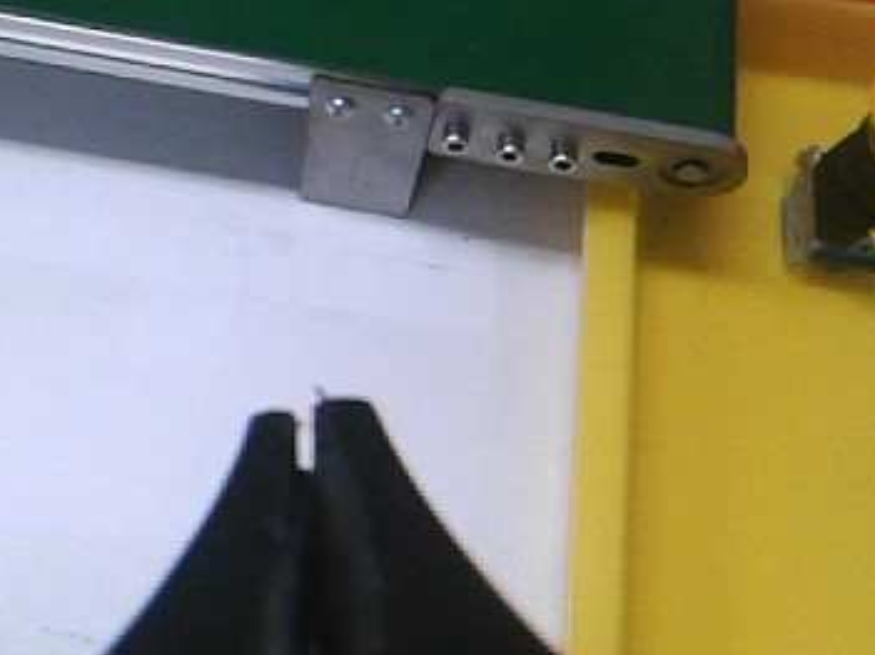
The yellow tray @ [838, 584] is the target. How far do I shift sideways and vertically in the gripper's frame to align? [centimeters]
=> right by 13.9 centimeters, then down by 14.8 centimeters
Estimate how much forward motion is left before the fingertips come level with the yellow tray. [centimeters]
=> 17.3 centimeters
